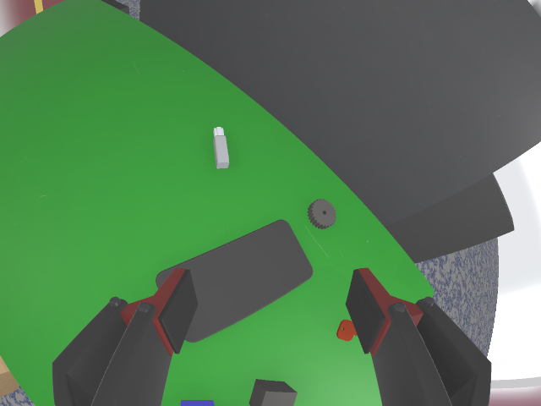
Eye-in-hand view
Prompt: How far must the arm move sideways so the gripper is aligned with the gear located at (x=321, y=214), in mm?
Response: 60 right

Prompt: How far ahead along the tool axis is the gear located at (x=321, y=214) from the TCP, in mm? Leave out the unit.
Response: 156

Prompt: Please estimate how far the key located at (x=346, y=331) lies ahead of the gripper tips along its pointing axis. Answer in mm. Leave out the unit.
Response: 78

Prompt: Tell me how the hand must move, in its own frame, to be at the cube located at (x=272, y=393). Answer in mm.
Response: 1 right; 132 down; 1 forward

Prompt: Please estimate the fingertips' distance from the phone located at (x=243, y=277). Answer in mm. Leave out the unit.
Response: 106

